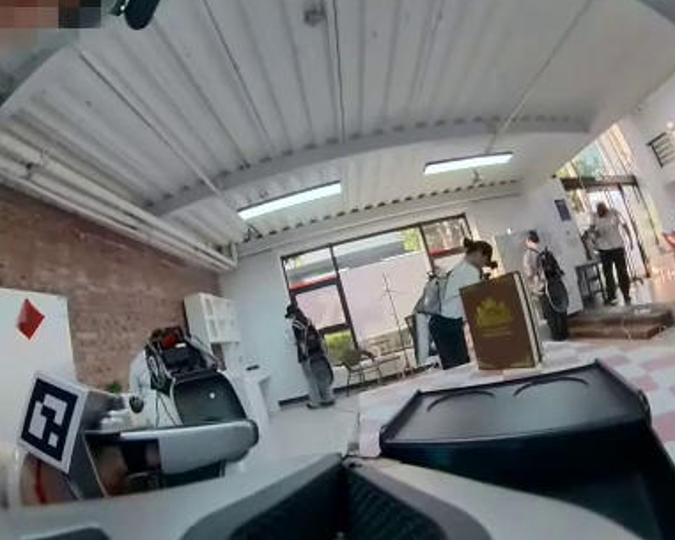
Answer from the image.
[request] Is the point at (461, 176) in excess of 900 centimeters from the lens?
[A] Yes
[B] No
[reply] [B] No
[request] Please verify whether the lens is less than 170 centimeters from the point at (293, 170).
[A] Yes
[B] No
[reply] [B] No
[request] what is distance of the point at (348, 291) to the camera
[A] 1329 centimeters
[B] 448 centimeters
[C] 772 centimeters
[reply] [B] 448 centimeters
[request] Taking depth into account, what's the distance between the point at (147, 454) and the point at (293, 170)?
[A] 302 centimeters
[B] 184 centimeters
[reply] [A] 302 centimeters
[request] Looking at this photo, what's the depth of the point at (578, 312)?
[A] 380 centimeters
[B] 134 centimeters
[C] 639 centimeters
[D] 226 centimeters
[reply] [A] 380 centimeters
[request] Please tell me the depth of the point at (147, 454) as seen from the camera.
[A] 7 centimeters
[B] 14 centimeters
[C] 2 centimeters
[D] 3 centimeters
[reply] [B] 14 centimeters
